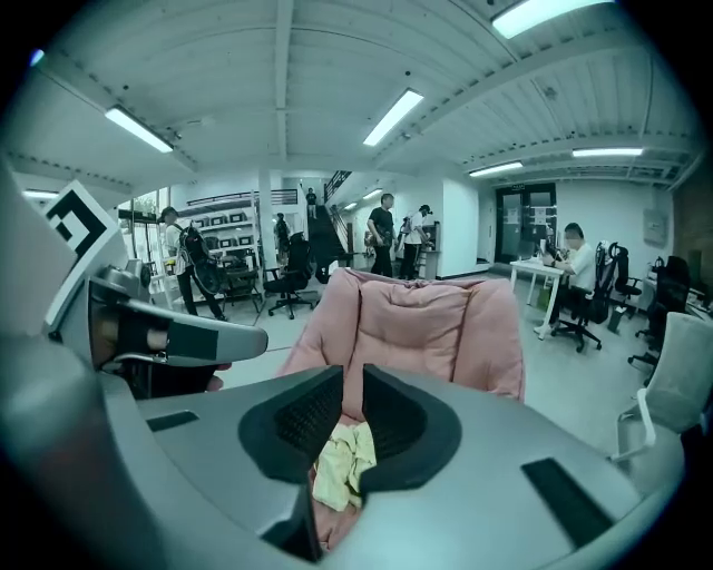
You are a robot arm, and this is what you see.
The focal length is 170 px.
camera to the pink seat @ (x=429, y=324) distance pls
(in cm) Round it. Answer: Its depth is about 49 cm.
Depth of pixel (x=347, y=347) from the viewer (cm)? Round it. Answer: 56 cm from the camera.
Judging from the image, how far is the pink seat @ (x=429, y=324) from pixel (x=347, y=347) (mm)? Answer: It comes to 282 mm.
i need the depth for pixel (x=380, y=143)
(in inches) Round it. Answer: Depth: 106 in.
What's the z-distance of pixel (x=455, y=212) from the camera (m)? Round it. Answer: About 3.36 m from the camera.
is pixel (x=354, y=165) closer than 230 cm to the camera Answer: No.
